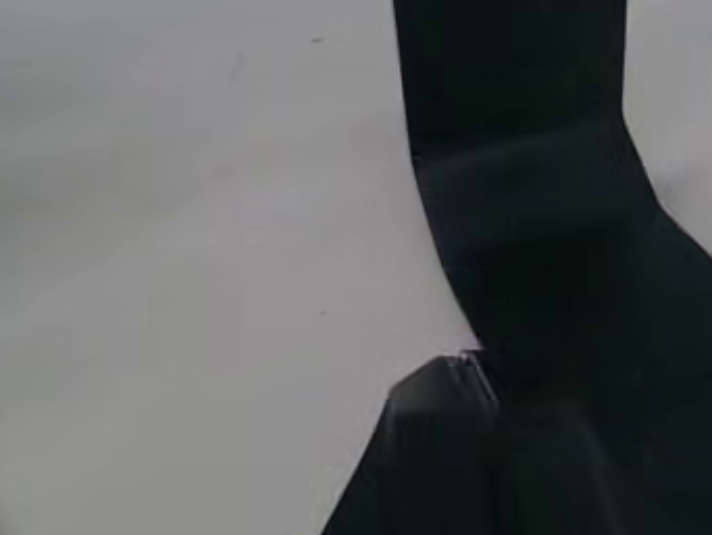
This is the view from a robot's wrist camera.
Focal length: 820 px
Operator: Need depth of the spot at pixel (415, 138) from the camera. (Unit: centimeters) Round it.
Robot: 19
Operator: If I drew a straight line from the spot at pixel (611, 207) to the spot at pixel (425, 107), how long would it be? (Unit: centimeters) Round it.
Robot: 5
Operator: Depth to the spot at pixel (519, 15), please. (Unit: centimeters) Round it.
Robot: 17
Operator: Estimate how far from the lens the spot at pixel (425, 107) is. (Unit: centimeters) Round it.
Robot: 18
